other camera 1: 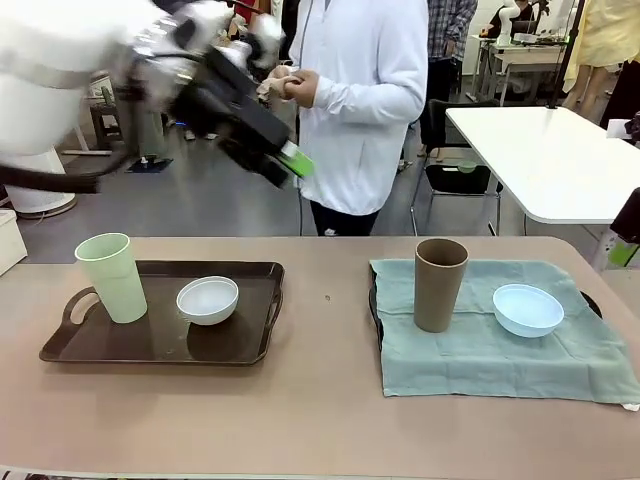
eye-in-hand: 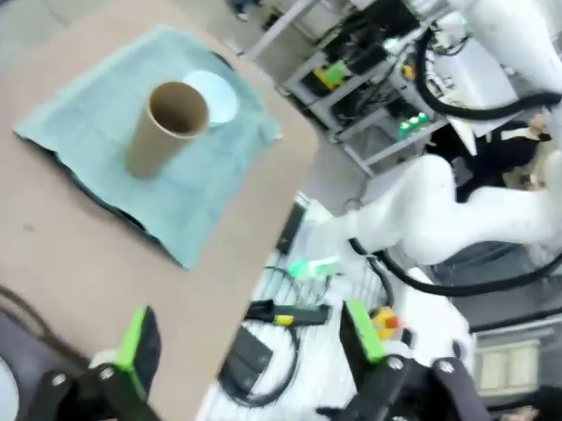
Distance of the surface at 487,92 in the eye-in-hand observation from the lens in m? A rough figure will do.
1.8 m
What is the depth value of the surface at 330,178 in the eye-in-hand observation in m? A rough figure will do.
2.3 m
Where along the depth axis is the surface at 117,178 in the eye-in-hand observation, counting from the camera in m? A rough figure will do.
0.5 m
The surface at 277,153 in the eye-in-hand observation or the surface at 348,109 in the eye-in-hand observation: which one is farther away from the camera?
the surface at 348,109 in the eye-in-hand observation
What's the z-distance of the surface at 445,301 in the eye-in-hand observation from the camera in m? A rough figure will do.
1.2 m
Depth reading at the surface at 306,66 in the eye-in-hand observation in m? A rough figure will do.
2.1 m
